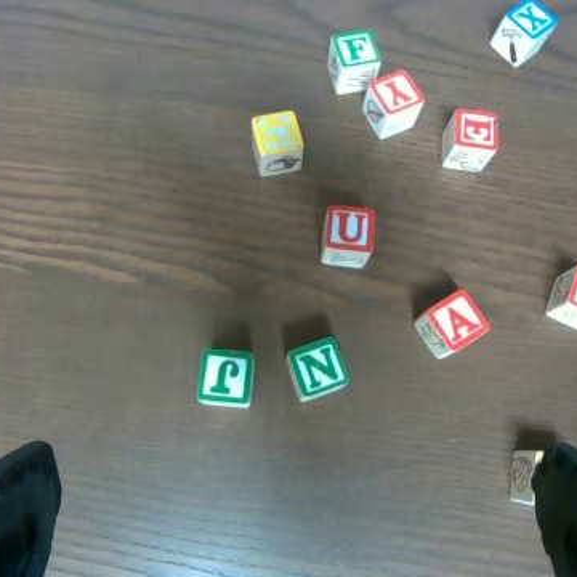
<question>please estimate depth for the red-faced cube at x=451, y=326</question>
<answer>31.5 cm.</answer>
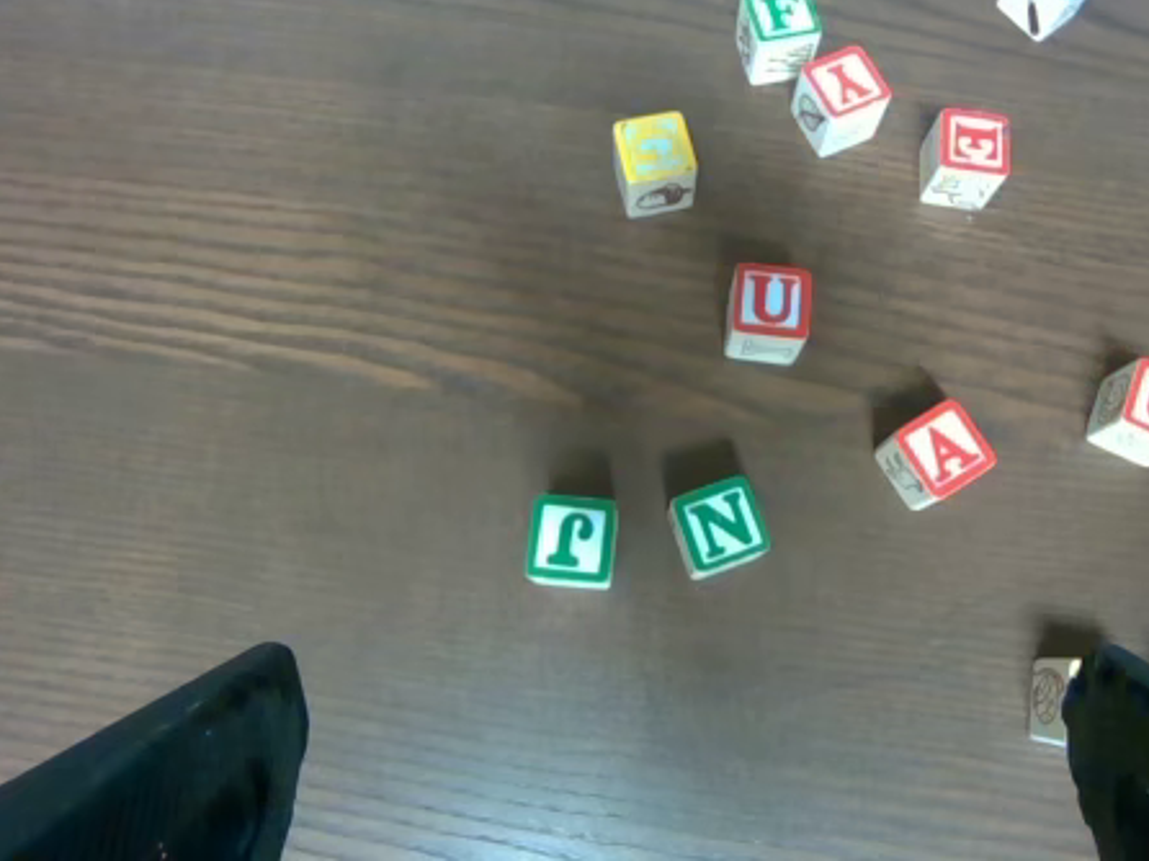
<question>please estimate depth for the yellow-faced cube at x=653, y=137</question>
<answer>35.0 cm.</answer>
